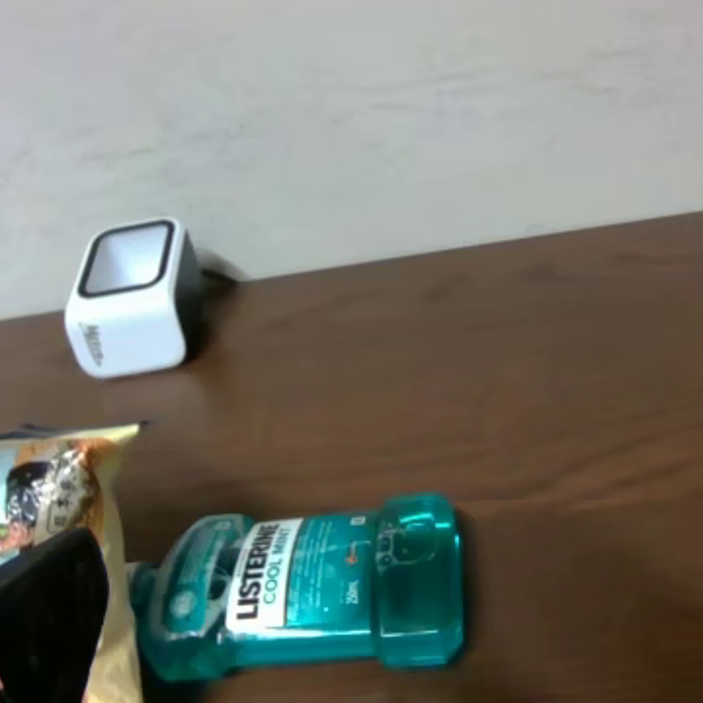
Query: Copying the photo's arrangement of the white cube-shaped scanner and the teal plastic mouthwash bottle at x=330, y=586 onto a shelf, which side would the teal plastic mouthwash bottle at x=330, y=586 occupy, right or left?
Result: right
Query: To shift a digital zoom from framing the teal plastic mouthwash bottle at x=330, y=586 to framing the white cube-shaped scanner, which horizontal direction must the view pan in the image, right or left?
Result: left
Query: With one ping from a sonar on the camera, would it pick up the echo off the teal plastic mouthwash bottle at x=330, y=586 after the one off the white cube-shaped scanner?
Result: no
